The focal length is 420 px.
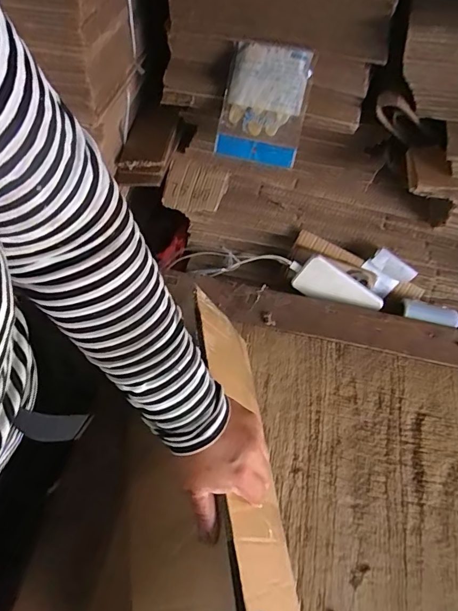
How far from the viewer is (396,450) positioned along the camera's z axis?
0.619 metres

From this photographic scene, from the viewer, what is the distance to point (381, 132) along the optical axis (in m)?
0.711

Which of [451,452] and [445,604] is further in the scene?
[451,452]

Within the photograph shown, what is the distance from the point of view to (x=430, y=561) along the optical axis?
53.8cm

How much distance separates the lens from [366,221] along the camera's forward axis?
2.574ft

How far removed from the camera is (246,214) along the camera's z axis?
0.819 m

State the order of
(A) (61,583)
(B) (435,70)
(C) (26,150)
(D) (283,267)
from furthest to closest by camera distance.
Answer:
1. (D) (283,267)
2. (B) (435,70)
3. (A) (61,583)
4. (C) (26,150)

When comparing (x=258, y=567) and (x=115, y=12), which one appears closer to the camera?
(x=258, y=567)

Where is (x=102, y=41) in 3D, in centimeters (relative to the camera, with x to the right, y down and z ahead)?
(-18.9, -39.2, 62.5)

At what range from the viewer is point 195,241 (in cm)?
84.1

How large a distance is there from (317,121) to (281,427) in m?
0.498

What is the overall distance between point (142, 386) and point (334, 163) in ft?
1.847

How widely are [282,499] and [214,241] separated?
483 mm

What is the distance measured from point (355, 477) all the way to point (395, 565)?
111mm

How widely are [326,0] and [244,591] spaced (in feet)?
2.377

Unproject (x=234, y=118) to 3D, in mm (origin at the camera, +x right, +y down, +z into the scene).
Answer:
(9, -312, 704)

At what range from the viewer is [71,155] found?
0.261 m

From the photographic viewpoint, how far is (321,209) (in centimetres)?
80.3

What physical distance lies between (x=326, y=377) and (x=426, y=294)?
0.938 ft

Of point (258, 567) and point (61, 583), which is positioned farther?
point (61, 583)

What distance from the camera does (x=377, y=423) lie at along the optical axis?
642mm

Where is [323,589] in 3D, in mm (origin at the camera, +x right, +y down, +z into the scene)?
(116, 349, 513)

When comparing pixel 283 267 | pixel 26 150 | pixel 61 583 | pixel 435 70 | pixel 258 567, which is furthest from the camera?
pixel 283 267
